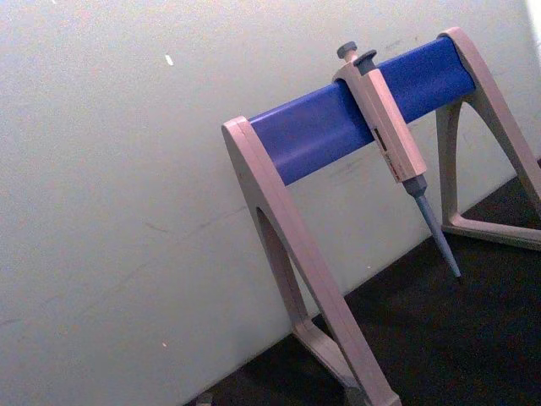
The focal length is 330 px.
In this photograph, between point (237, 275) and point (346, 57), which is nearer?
point (346, 57)

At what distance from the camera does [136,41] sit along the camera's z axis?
0.36 metres

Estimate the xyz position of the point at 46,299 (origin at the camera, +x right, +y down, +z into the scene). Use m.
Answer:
(-0.247, 0.111, 0.362)

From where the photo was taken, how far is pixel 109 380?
39.5 centimetres

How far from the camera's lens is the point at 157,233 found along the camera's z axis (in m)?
0.39

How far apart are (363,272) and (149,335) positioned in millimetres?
306

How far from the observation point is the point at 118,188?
1.208ft

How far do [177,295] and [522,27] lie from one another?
72.2cm

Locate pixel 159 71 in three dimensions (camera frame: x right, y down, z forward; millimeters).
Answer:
(-124, -140, 366)

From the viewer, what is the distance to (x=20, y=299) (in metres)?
0.35

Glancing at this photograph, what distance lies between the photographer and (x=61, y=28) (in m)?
0.33

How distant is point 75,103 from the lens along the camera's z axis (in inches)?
13.44

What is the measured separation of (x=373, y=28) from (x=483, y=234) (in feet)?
1.05

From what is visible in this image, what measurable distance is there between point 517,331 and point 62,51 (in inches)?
20.68

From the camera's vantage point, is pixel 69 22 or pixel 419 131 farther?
pixel 419 131

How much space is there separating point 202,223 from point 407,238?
315 mm

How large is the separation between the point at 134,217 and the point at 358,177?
0.30 meters

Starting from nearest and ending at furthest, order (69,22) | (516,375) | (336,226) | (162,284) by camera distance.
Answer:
1. (516,375)
2. (69,22)
3. (162,284)
4. (336,226)

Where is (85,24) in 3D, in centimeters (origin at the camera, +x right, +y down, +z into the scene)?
(-19.1, -17.8, 33.9)

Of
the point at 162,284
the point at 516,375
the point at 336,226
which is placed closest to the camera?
the point at 516,375

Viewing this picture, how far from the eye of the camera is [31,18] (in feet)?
1.06

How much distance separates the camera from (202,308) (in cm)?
42.2

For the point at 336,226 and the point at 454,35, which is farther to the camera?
the point at 336,226
